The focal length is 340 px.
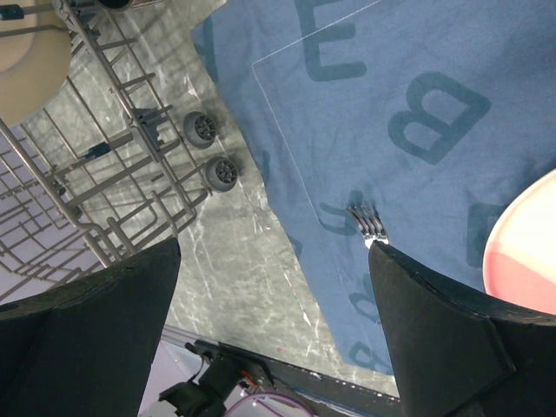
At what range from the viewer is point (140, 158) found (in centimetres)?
44.4

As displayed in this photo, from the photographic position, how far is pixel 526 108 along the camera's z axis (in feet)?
0.60

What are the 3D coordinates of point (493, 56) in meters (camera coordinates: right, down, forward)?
(0.112, -0.080, 0.180)

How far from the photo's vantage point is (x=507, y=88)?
18.4 cm

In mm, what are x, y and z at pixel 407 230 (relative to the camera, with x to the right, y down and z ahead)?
(98, 19, 270)

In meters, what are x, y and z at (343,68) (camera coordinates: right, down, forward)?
(0.040, -0.094, 0.230)

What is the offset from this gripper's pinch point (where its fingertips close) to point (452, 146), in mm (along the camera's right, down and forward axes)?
(113, -57, 68)

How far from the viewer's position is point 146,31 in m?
0.32

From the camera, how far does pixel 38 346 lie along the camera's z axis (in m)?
0.07

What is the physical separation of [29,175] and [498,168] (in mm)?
728

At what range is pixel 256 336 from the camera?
1.781 feet

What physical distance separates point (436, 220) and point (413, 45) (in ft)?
0.40

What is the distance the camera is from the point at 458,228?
0.24 m

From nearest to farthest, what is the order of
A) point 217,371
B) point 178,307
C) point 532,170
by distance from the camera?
1. point 532,170
2. point 217,371
3. point 178,307

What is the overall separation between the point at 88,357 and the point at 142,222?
0.50 meters

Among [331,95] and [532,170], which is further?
[331,95]

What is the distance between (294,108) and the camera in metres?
0.27

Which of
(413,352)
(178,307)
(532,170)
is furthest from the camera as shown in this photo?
(178,307)

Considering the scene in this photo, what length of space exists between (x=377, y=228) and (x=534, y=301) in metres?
0.12

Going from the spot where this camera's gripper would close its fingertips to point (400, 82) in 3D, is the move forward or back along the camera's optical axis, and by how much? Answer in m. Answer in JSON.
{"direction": "forward", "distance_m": 0.064}

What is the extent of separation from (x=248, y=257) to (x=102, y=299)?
0.34 m

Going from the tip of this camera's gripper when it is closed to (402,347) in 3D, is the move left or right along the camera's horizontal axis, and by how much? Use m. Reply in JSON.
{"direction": "right", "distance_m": 0.042}

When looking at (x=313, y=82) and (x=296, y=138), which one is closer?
(x=313, y=82)

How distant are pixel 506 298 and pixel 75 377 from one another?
0.894 feet

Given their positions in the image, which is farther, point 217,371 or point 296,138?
point 217,371

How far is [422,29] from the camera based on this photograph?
7.55 inches

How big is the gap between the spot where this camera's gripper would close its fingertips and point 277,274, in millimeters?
274
